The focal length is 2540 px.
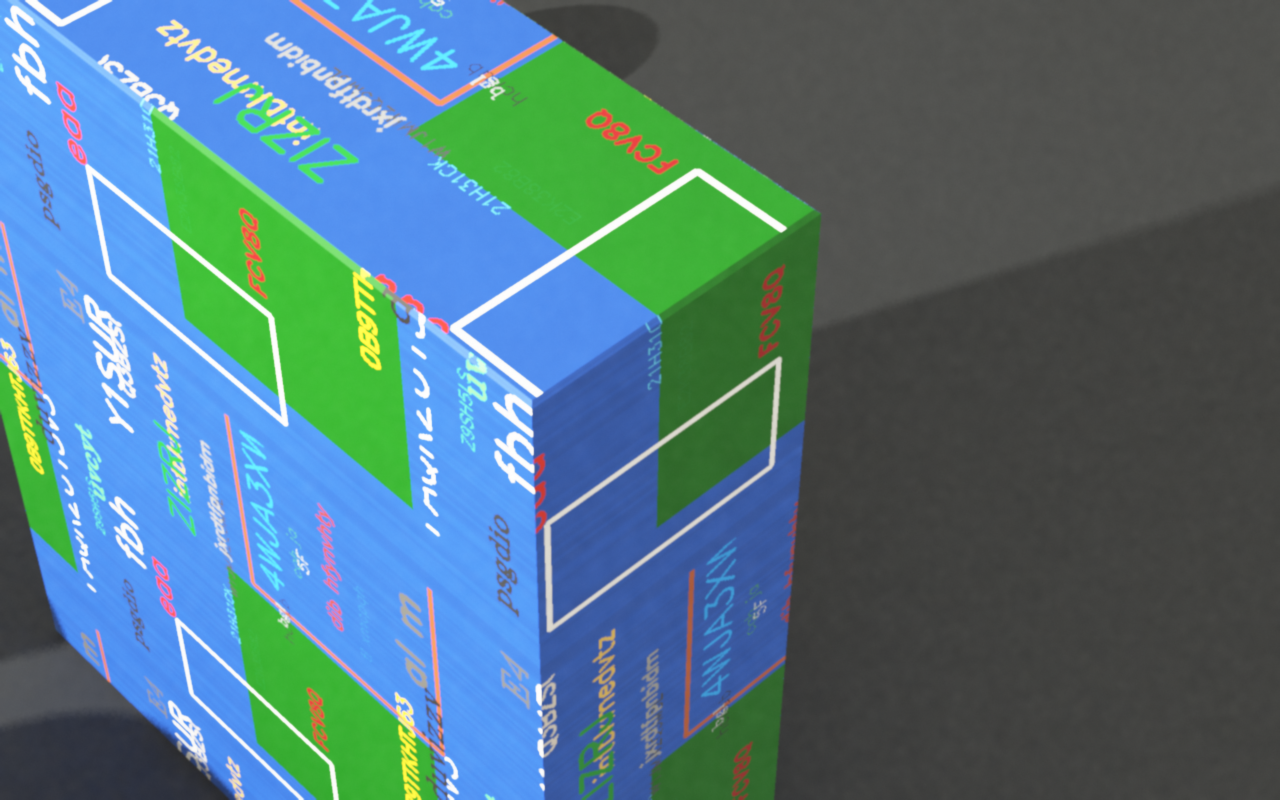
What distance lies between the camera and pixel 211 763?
0.550m

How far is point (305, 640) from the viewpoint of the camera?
469 mm

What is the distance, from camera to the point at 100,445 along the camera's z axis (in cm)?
49.7

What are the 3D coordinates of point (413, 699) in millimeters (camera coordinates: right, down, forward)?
(-40, 52, 444)

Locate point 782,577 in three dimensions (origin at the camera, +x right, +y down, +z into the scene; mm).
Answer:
(25, 31, 444)

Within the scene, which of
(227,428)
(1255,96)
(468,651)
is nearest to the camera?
(468,651)

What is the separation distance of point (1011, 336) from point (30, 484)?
10.03 inches

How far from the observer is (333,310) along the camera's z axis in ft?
1.269

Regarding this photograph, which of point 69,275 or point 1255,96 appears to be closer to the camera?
point 69,275

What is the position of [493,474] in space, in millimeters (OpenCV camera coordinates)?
(-22, 11, 375)

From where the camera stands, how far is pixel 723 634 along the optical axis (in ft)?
1.441

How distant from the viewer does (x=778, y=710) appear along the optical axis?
18.65 inches

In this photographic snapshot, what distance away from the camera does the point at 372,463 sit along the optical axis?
0.405 m

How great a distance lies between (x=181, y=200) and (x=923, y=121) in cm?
34.6

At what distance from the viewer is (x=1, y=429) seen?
63.0 centimetres

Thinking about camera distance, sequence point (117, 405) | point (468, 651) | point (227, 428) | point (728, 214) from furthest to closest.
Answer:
point (117, 405), point (227, 428), point (468, 651), point (728, 214)

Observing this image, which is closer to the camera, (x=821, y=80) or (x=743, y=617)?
(x=743, y=617)

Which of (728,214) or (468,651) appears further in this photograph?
(468,651)

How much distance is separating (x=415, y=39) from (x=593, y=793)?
0.131 meters

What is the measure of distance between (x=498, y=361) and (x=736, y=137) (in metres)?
0.358

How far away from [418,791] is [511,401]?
0.131 meters

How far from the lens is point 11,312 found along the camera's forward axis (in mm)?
496

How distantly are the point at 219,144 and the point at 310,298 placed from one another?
28 millimetres
